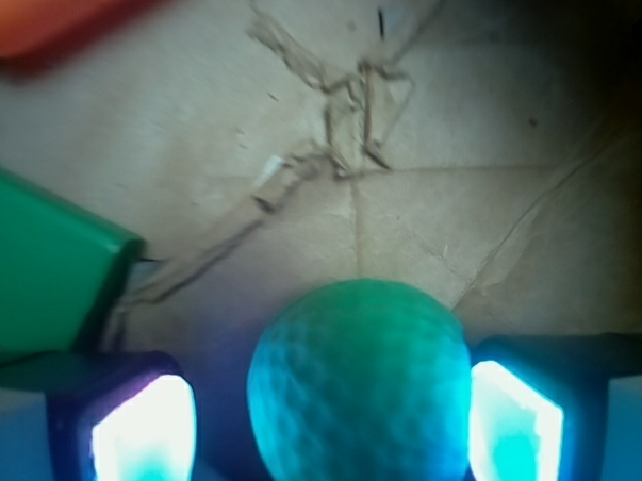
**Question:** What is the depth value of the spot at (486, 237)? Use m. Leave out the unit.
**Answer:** 0.083

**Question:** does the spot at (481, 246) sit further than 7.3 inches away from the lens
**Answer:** No.

